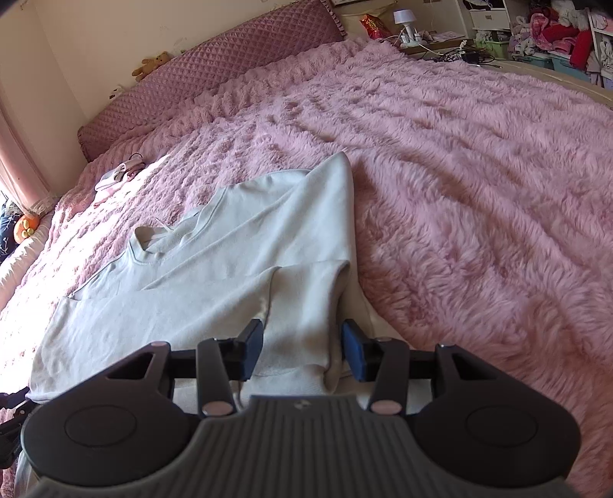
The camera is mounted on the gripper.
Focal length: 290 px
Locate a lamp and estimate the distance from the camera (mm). (405,23), 950 millimeters
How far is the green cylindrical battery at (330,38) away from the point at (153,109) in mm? no green cylindrical battery in view
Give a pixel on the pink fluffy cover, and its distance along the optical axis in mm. (478,184), 200 millimeters
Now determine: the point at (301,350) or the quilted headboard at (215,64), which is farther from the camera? the quilted headboard at (215,64)
